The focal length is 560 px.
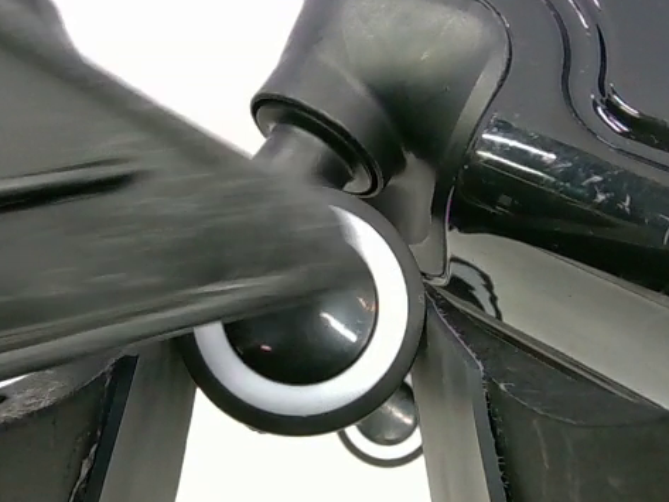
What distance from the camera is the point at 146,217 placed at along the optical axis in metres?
0.078

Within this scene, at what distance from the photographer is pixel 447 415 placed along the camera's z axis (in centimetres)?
10.2

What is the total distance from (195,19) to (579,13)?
0.407 metres

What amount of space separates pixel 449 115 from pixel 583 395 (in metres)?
0.071

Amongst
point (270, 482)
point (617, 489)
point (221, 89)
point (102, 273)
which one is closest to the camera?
point (617, 489)

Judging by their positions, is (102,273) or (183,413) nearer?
(102,273)

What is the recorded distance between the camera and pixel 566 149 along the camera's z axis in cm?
11.5

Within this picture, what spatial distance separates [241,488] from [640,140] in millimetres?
279

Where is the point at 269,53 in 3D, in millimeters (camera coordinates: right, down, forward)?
(-50, -156, 430)

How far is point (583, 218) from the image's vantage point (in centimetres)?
11.5

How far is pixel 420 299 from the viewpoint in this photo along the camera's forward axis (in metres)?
0.113

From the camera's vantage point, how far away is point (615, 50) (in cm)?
11.9

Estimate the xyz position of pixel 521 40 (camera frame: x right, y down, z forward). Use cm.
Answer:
(4.4, -4.9, 12.7)

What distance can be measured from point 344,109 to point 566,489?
10.0 cm

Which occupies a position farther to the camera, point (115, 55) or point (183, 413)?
point (115, 55)

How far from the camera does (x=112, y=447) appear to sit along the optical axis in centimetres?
8.4

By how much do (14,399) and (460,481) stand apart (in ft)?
0.230

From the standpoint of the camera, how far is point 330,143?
137mm

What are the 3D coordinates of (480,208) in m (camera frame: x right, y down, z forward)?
(0.034, -0.010, 0.128)

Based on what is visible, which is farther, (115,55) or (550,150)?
(115,55)

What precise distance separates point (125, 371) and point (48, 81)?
4.6 cm

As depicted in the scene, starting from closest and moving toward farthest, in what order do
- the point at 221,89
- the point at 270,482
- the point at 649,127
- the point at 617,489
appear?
the point at 617,489 < the point at 649,127 < the point at 270,482 < the point at 221,89

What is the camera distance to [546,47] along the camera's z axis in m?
0.124
